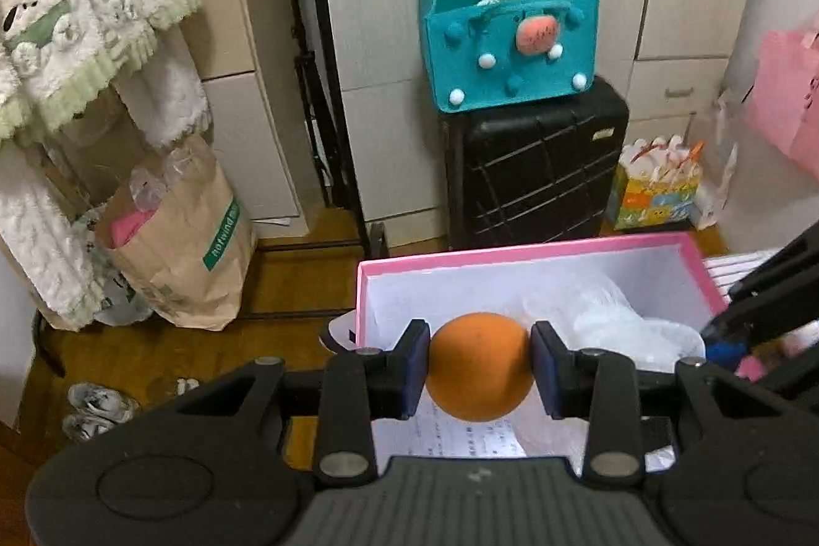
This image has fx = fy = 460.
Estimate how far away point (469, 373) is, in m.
0.14
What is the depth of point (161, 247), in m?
0.69
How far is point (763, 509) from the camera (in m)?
0.04
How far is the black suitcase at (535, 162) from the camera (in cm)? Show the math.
Actual size: about 34.4 cm
Endpoints: (446, 170), (619, 155)
Apparent size = sqrt((619 - 446)^2 + (170 - 155)^2) = 174 px
Depth = focal length * actual size / apparent size = 460 * 34.4 / 174 = 90.9 cm
